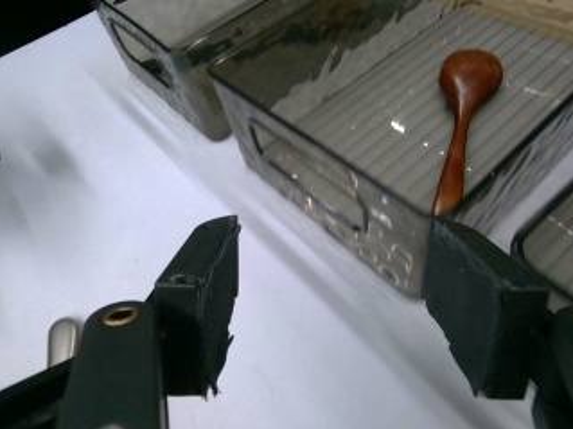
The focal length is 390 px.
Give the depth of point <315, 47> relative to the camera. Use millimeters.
260 mm

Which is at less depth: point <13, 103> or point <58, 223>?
point <58, 223>

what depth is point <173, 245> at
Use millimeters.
243 mm

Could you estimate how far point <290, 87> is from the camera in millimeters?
264 mm

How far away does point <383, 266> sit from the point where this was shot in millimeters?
192 mm

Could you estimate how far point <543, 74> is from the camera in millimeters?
269 mm

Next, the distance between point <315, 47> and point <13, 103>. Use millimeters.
302 mm

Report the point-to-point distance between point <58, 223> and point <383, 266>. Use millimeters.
222 mm

